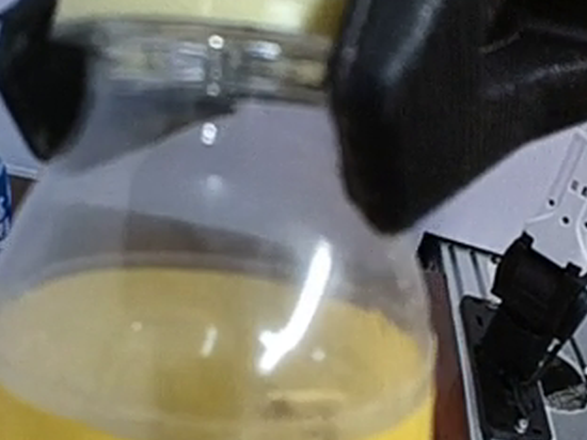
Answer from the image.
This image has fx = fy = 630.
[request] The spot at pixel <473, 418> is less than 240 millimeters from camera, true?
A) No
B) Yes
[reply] A
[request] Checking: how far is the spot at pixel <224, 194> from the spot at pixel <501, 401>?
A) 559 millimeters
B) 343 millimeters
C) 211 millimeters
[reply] A
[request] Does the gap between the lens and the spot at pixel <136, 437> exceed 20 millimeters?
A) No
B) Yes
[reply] B
